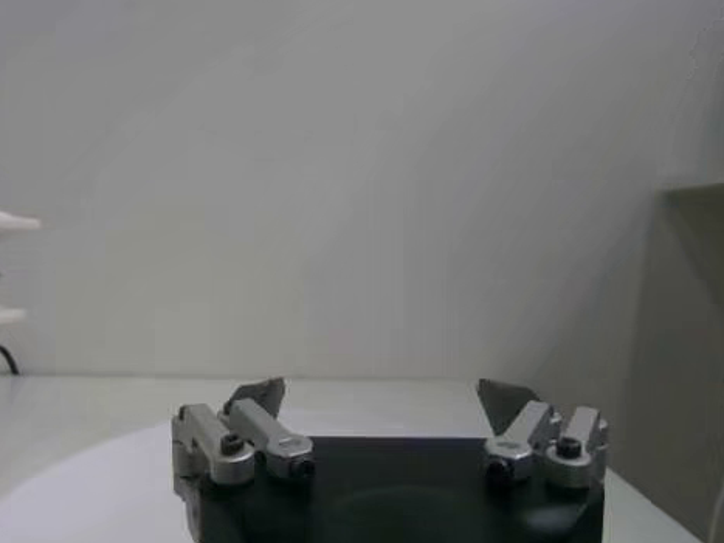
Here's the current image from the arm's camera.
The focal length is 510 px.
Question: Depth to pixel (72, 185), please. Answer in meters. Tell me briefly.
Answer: Approximately 0.631 meters.

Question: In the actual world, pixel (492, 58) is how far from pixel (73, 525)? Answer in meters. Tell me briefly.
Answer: It's about 0.678 meters.

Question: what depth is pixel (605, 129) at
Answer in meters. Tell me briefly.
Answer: Around 0.711 meters.

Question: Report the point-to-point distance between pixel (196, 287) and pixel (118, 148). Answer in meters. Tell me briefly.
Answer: Approximately 0.200 meters.

